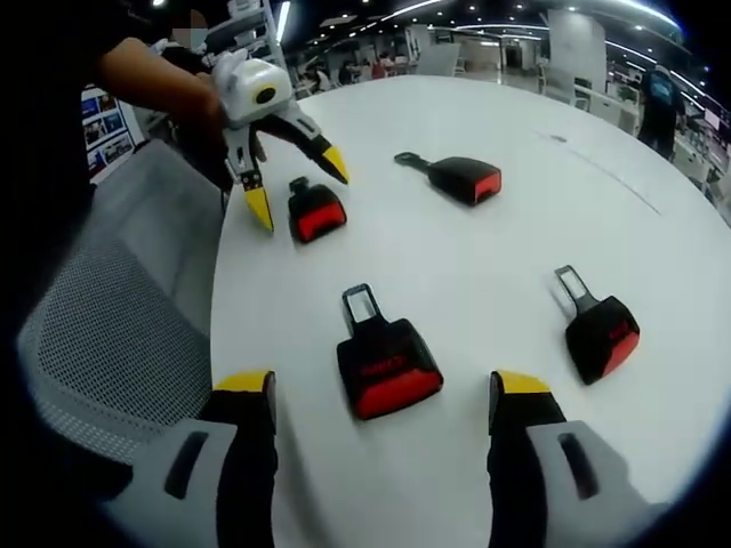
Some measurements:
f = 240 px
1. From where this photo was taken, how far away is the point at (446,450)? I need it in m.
Looks like 0.097 m.
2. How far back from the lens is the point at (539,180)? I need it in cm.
Roughly 23.1 cm.
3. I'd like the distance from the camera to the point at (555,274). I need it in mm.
About 150 mm from the camera.
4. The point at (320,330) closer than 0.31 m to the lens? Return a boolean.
True
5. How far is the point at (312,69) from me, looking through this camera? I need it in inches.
About 133.2 in from the camera.
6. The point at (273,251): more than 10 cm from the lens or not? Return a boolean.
True
